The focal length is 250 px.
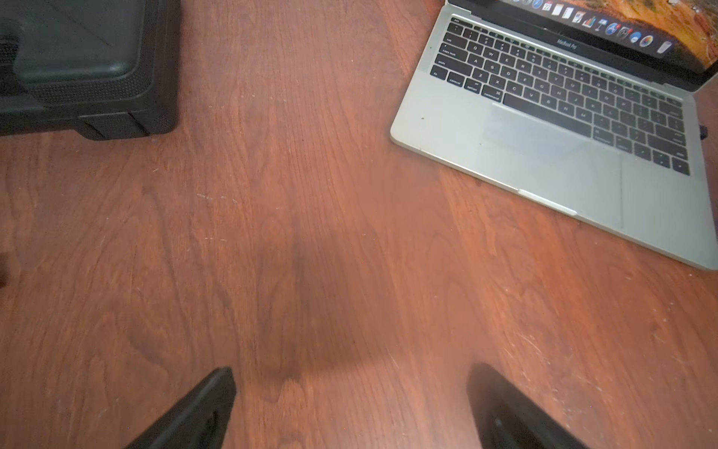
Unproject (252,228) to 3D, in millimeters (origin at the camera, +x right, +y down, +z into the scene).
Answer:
(-83, -2, 207)

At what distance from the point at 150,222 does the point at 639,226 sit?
423 mm

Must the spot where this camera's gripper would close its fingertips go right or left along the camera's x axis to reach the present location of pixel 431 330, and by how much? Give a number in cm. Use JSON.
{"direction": "right", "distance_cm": 5.8}

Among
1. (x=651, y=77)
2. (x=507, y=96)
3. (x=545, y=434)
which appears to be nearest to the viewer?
(x=545, y=434)

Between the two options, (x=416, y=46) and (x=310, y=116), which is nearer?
(x=310, y=116)

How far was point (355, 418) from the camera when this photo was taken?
16.8 centimetres

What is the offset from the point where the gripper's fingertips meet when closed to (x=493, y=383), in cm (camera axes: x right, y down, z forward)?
(4.5, -0.5, -1.5)

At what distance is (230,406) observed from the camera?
3.53 inches

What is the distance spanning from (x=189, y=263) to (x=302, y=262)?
0.284 feet

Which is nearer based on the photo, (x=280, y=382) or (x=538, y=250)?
(x=280, y=382)

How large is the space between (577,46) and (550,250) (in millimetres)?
246

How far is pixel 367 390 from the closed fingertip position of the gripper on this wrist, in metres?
0.095

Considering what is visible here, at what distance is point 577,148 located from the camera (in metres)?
0.251

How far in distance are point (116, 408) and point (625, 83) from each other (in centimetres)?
54.7

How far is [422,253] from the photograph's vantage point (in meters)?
0.208

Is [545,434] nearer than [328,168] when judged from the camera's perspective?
Yes

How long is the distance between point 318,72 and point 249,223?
172mm

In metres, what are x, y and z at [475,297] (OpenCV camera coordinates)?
(0.097, 0.049, 0.199)

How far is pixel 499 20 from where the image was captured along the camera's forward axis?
11.80 inches

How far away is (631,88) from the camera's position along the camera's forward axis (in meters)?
0.285

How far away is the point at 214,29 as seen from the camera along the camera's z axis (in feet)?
0.918

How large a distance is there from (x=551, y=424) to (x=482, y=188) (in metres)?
0.199

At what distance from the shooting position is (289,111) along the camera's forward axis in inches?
9.81

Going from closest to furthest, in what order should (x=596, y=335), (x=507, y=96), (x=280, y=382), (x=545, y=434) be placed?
1. (x=545, y=434)
2. (x=280, y=382)
3. (x=596, y=335)
4. (x=507, y=96)

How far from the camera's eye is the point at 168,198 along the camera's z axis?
8.34 inches

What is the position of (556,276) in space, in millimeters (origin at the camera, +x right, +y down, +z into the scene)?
(170, 35, 210)

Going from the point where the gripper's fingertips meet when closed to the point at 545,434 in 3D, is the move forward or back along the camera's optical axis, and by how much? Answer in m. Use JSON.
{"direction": "back", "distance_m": 0.033}
